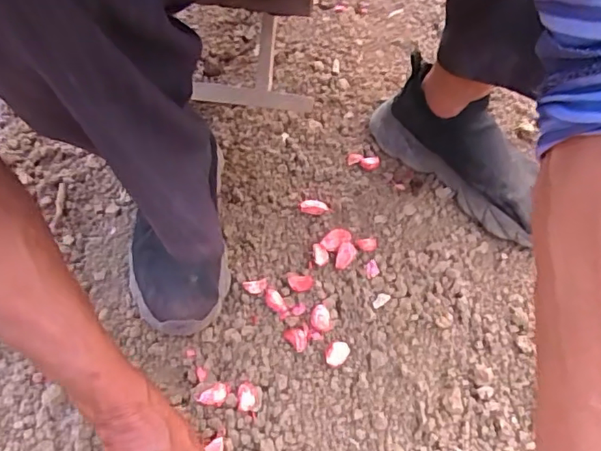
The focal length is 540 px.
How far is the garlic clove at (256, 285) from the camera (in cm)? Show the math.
Endpoints: (243, 288), (267, 283)
True span: about 2.8 cm
Span in pixels = sqrt((267 - 243)^2 + (288 - 283)^2) = 25 px
Depth = focal length * true span / span in pixels = 540 * 2.8 / 25 = 60.5 cm
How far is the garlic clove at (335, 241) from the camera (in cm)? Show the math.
Endpoints: (323, 247), (348, 231)
True span: about 3.5 cm
Span in pixels = sqrt((348 - 323)^2 + (247 - 231)^2) = 30 px
Depth = focal length * true span / span in pixels = 540 * 3.5 / 30 = 63.0 cm
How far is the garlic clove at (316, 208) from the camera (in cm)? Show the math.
Endpoints: (298, 204), (330, 211)
True span: about 3.9 cm
Span in pixels = sqrt((330 - 298)^2 + (211 - 204)^2) = 33 px
Depth = focal length * true span / span in pixels = 540 * 3.9 / 33 = 63.8 cm
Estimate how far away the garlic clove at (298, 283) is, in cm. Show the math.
Endpoints: (287, 282), (313, 282)
True span: about 2.9 cm
Span in pixels = 313 - 287 = 26 px
Depth = focal length * true span / span in pixels = 540 * 2.9 / 26 = 60.2 cm
